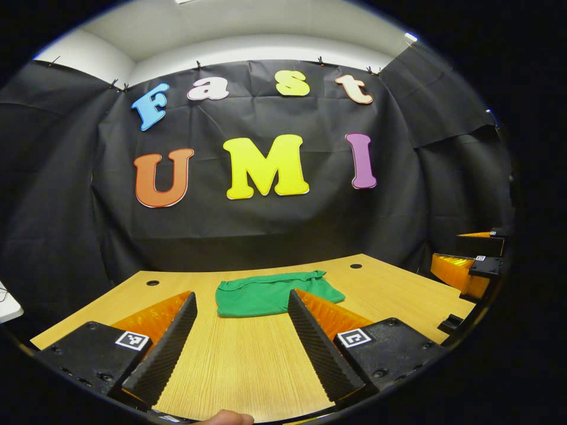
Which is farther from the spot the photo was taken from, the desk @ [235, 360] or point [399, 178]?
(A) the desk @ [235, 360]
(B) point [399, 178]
B

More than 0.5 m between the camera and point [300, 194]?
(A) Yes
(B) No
A

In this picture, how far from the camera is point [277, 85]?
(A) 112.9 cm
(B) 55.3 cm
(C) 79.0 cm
C

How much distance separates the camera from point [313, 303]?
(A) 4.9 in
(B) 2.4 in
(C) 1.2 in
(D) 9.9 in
A

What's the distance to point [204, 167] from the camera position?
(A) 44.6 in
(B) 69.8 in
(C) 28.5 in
C

